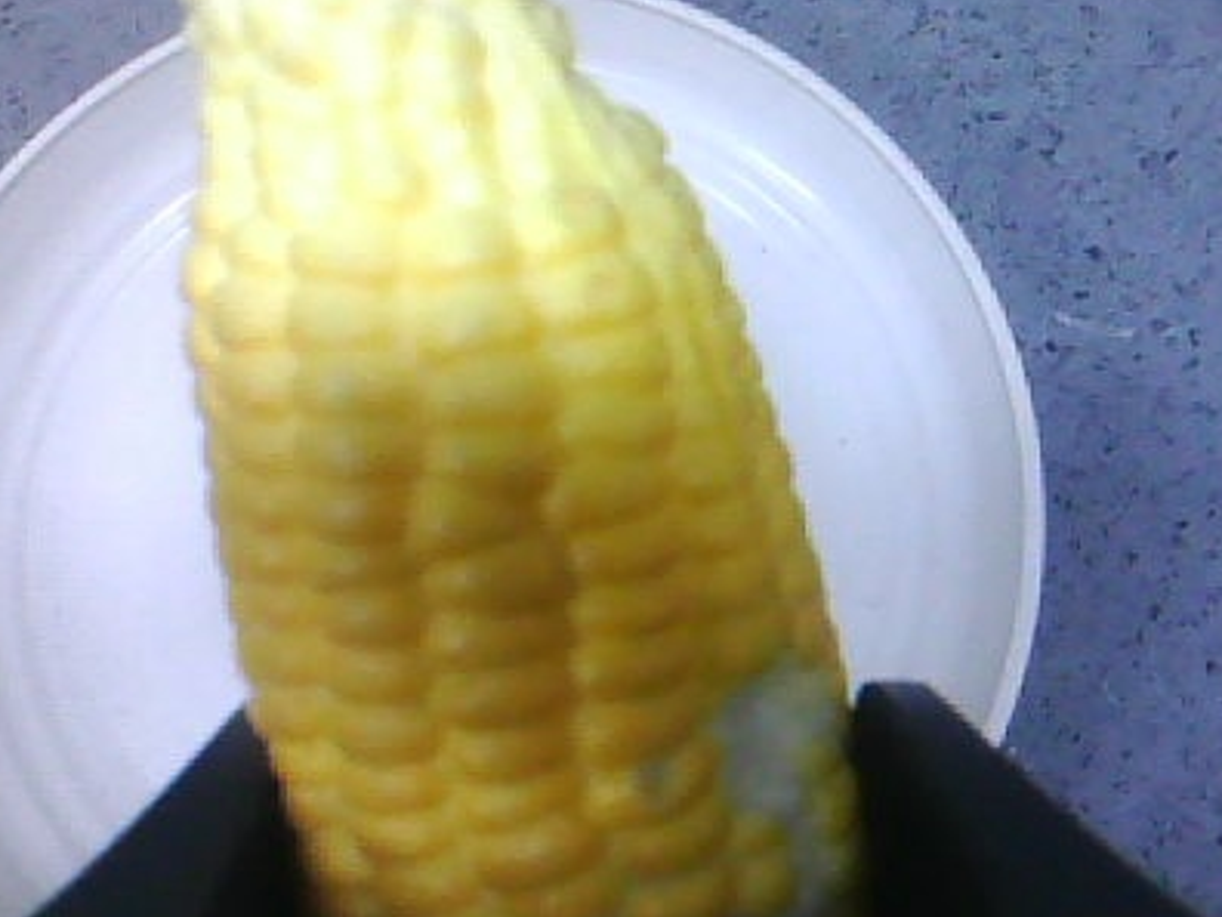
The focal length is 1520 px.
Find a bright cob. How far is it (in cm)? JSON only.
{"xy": [541, 662], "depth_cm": 9.4}
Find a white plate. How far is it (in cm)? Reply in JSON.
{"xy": [41, 668], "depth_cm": 25.2}
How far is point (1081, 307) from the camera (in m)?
0.276
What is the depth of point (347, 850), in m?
0.099
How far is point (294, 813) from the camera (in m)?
0.101
